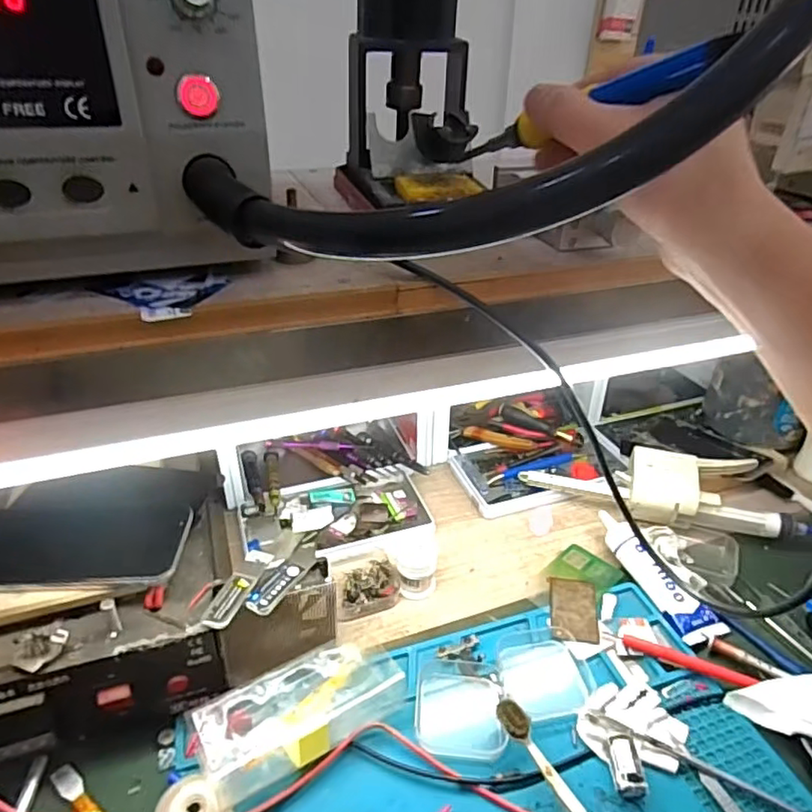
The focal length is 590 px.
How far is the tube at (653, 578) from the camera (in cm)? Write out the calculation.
Endpoints: (598, 511), (720, 635)
True size ~ 15.3 cm
Apparent size = sqrt((720 - 598)**2 + (635 - 511)**2) = 174 px
Depth = focal length * true size / apparent size = 590 * 15.3 / 174 = 51.9 cm
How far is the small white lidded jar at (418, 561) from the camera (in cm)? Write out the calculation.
Endpoints: (415, 532), (415, 600)
True size ~ 5.8 cm
Apparent size = 600 - 532 = 68 px
Depth = focal length * true size / apparent size = 590 * 5.8 / 68 = 50.3 cm
